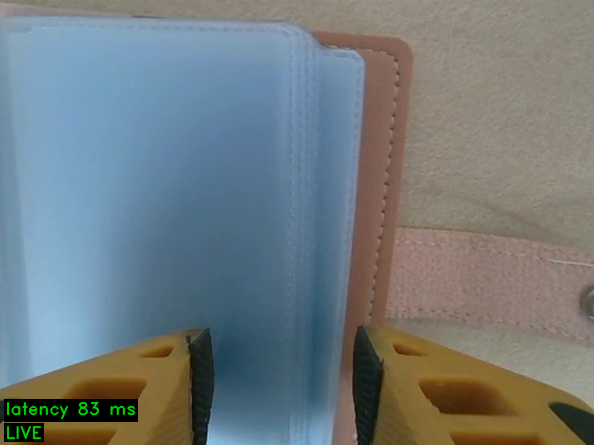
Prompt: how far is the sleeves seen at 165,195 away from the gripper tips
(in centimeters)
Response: About 4.0 centimetres

